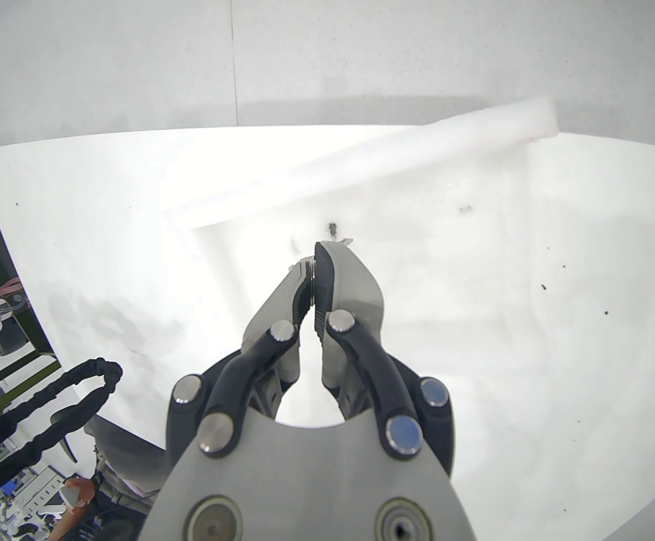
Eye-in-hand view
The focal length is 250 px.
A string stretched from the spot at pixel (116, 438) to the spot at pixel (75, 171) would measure 64 centimetres.
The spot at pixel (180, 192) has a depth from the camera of 23 centimetres.
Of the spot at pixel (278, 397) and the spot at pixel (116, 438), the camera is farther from the spot at pixel (116, 438).
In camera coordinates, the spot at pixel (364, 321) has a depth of 10 centimetres.
